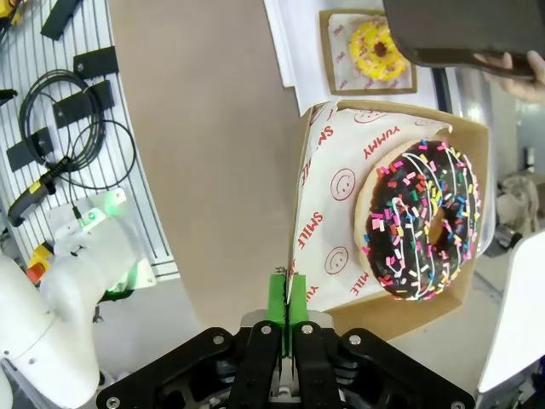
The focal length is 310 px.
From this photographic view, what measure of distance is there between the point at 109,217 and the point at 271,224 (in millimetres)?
366

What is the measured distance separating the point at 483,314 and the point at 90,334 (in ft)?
7.264

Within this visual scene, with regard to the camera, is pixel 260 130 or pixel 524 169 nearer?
pixel 260 130

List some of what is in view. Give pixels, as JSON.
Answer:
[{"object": "sprinkled chocolate donut", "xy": [423, 219]}]

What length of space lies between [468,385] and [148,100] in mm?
2878

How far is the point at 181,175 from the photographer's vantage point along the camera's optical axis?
47.2cm

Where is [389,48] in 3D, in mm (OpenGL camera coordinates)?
(172, 241, -394)

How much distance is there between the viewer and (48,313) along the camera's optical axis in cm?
34.3

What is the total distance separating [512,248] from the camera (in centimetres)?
100.0

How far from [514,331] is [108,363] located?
7.236 ft

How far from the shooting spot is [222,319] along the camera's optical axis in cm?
56.4

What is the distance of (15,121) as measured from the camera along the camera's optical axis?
0.533 metres

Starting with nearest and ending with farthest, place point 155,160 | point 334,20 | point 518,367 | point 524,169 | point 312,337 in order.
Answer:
point 312,337, point 334,20, point 155,160, point 518,367, point 524,169

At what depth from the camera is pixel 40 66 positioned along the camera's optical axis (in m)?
0.505

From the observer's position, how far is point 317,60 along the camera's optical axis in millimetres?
420

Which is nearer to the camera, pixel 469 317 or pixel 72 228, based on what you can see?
pixel 72 228

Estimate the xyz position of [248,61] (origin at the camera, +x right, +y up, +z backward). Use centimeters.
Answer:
(-3.8, 22.3, -42.4)

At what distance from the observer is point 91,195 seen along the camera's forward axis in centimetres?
60.6
